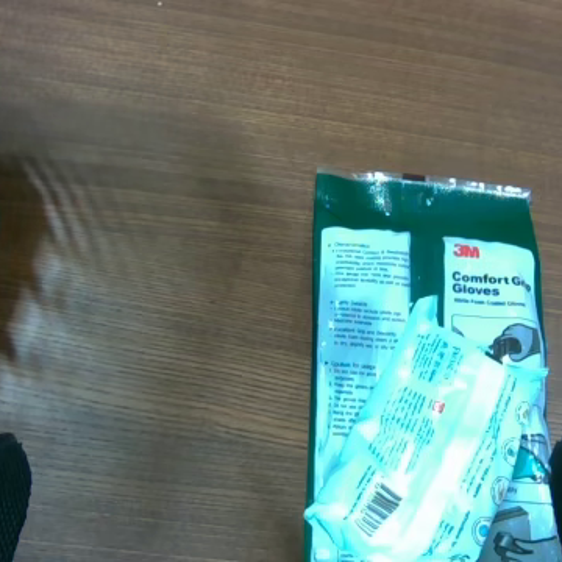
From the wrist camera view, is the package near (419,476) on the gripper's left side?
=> No
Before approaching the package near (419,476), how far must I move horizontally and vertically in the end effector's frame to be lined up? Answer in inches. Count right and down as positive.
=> 2.2, 4.2
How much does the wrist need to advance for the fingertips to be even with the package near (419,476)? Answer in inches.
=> 3.7
